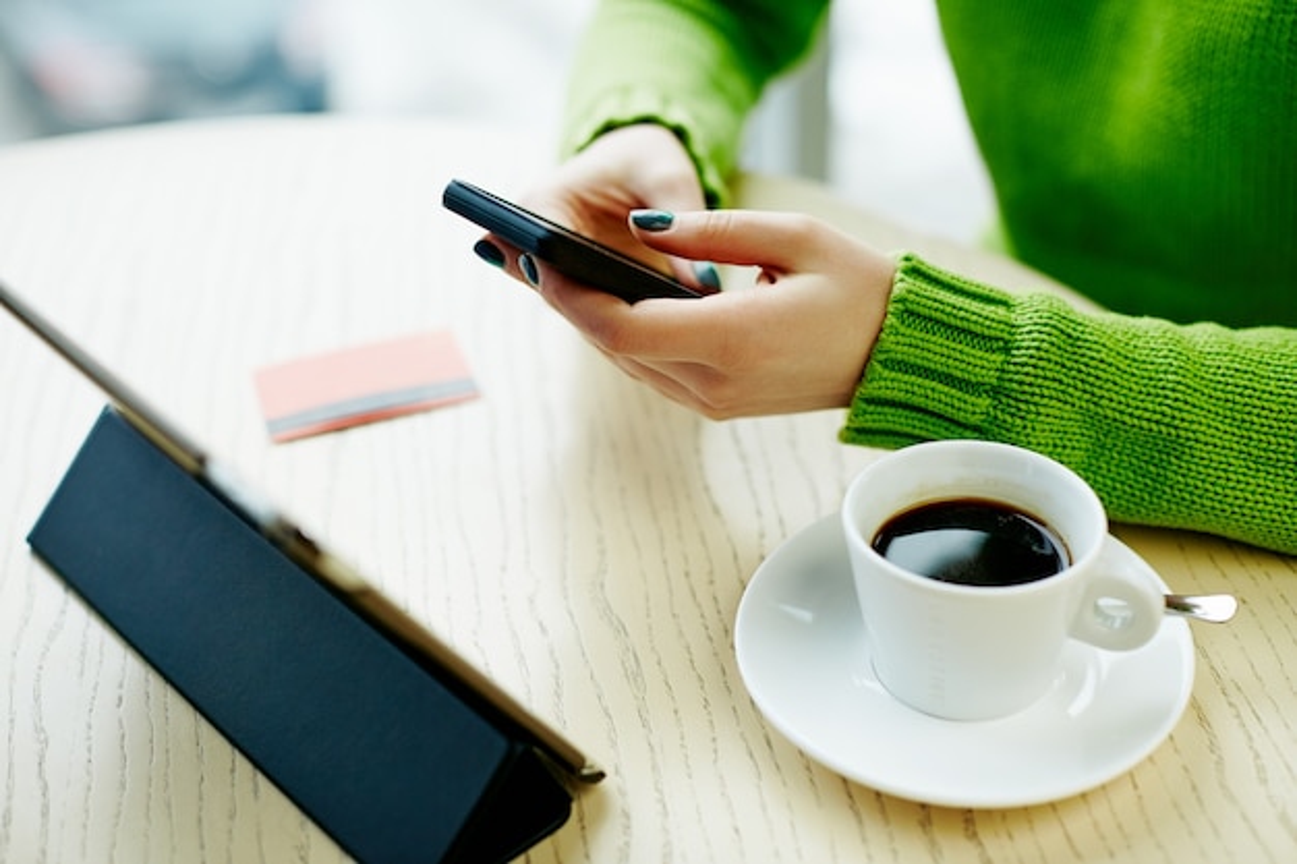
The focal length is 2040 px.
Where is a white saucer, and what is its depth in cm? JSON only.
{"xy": [929, 749], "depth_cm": 64.7}
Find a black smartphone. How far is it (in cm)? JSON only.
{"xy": [562, 247], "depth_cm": 69.2}
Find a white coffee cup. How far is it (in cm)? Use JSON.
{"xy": [991, 620], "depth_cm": 62.8}
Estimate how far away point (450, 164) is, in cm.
103.0
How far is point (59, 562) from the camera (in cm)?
75.0
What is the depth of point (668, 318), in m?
0.714
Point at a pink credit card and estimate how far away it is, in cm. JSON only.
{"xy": [363, 384], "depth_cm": 85.0}
